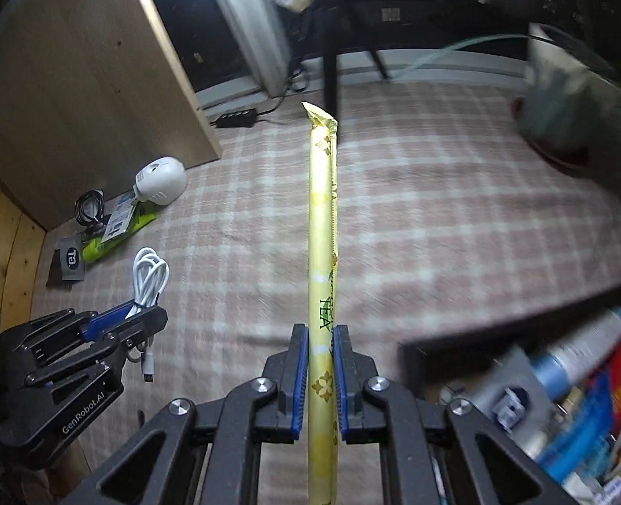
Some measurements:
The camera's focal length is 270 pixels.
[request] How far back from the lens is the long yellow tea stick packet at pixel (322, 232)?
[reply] 12.8 cm
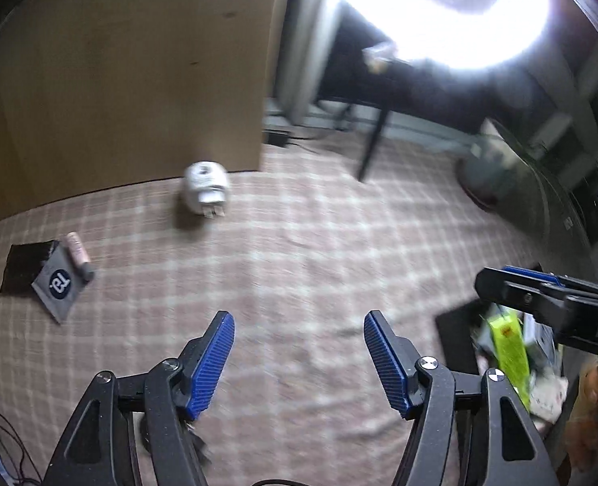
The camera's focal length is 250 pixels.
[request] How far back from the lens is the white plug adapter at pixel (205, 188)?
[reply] 23.9 cm
